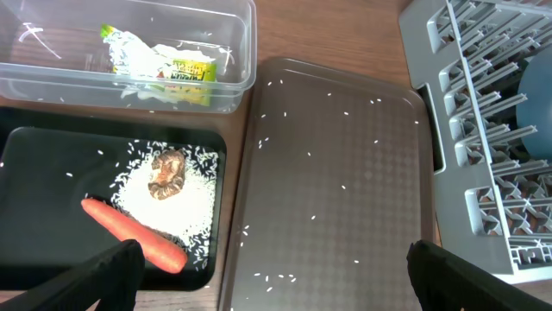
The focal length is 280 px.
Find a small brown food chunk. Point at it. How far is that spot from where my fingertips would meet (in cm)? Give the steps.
Where the fingertips would meet: at (275, 255), depth ≈ 9.5 cm
Small brown food chunk: at (166, 185), depth ≈ 33.4 cm
Ahead = object depth - fingertip depth = 33.4 - 9.5 = 23.9 cm
Right of the fingertips ≈ -13.3 cm
Down from the fingertips ≈ 0.1 cm
Straight-line distance = √(ahead² + right² + down²) = √(23.9² + (-13.3)² + 0.1²) = 27.4 cm
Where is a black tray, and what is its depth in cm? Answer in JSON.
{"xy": [53, 237], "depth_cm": 31.5}
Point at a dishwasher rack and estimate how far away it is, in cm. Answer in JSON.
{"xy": [472, 40], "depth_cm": 44.8}
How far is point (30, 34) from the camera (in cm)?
36.9
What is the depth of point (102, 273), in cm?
7.3
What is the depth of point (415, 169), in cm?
44.8
